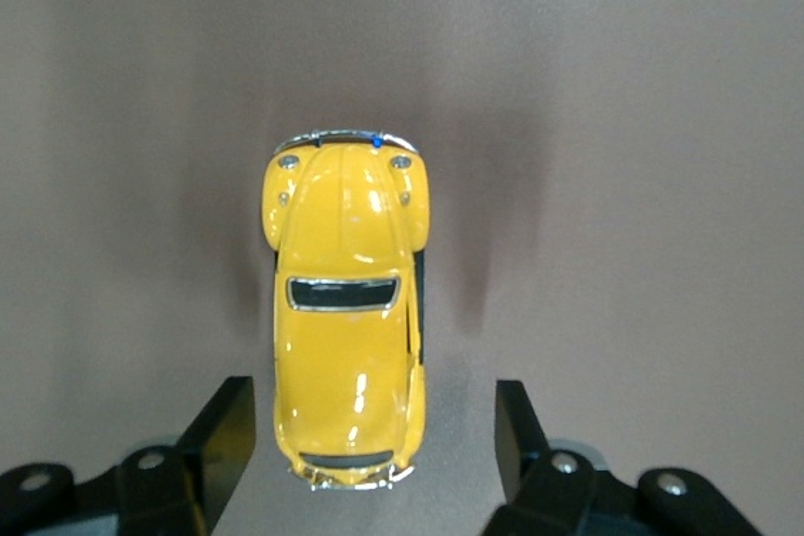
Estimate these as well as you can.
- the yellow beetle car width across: 3.9 cm
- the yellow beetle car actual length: 9.9 cm
